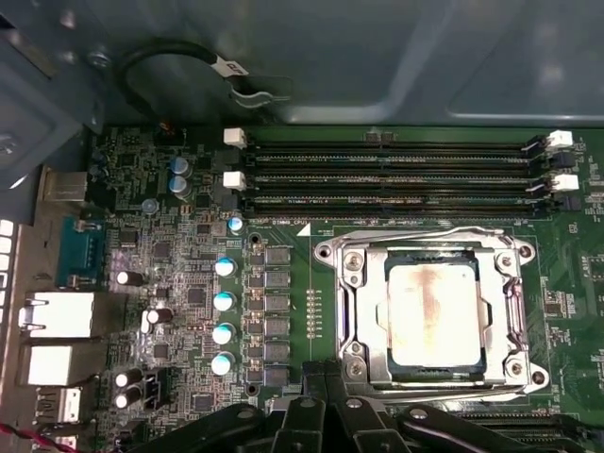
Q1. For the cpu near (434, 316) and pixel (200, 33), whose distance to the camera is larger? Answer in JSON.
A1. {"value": "cpu near (434, 316)"}

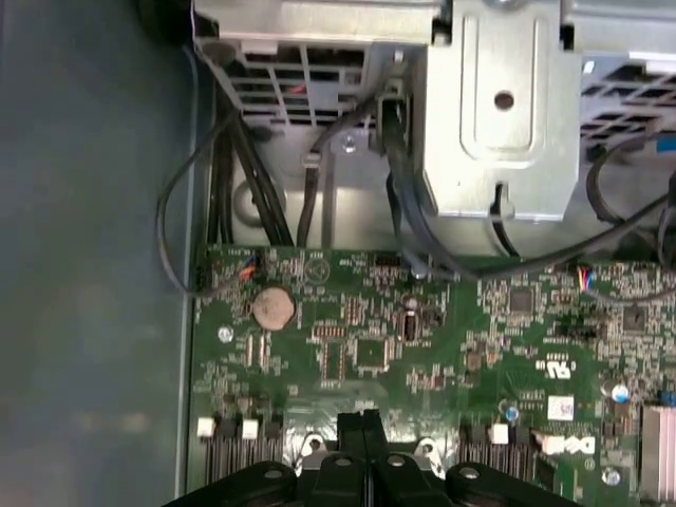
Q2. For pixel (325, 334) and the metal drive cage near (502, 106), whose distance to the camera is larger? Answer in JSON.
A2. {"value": "pixel (325, 334)"}

